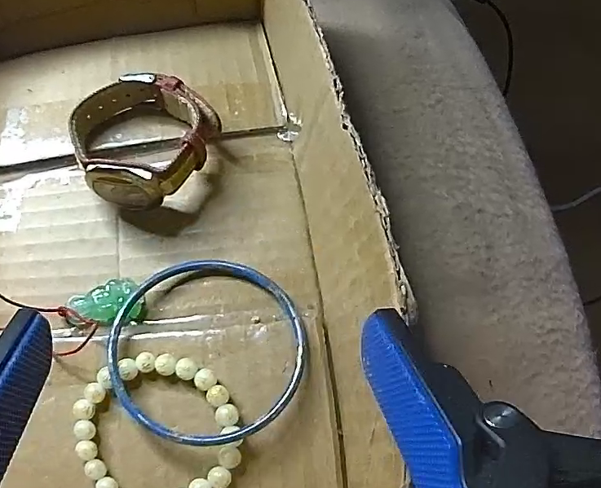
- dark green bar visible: No
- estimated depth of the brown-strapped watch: 21.1 centimetres
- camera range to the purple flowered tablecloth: Not in this picture
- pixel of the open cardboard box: (315,109)
